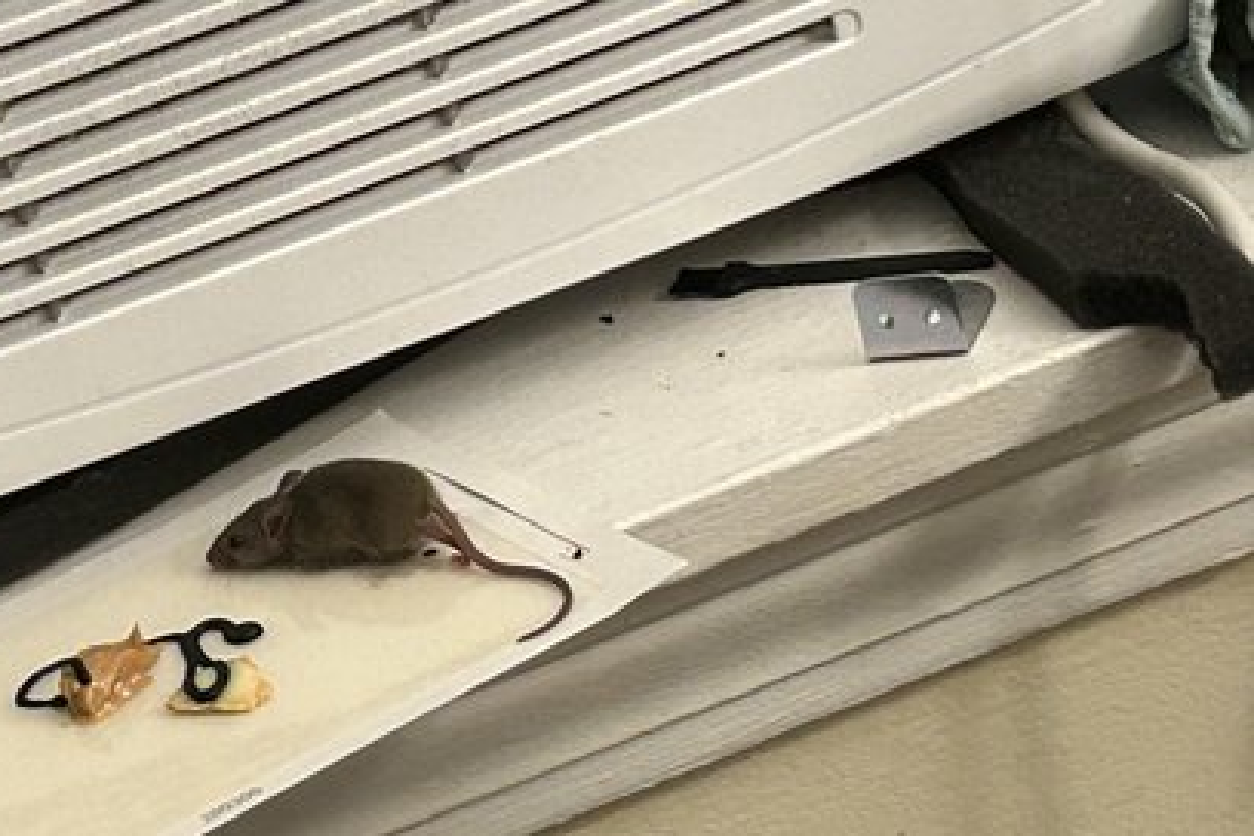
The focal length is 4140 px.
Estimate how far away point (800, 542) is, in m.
0.994
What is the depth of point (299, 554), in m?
0.979
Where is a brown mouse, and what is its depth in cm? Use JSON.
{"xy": [358, 524], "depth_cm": 96.6}
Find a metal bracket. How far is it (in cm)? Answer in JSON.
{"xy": [920, 315], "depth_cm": 101.0}
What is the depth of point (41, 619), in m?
0.990
